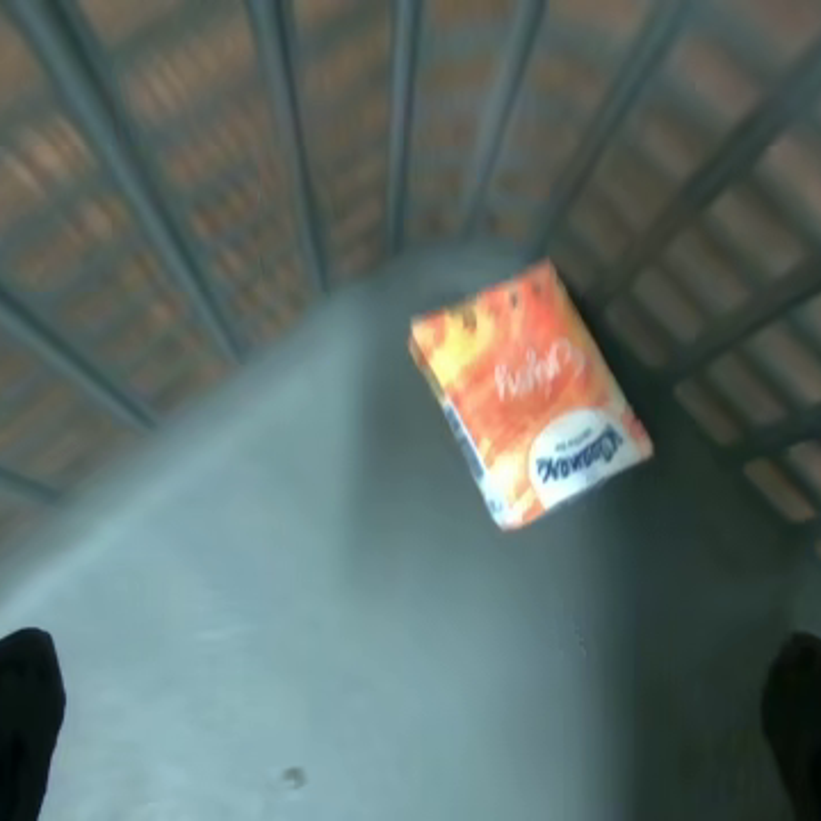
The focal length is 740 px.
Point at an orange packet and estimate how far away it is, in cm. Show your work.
Location: (548, 429)
Opposite edges: (479, 294), (579, 494)
Size in the image = √((579 − 479)² + (494 − 294)²) = 224 px
True size ≈ 7.6 cm
Depth = focal length × true size ÷ size in the image = 740 × 7.6 ÷ 224 = 25.1 cm
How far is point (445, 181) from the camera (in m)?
0.230
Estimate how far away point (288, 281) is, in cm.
22.1
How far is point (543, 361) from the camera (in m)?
0.252
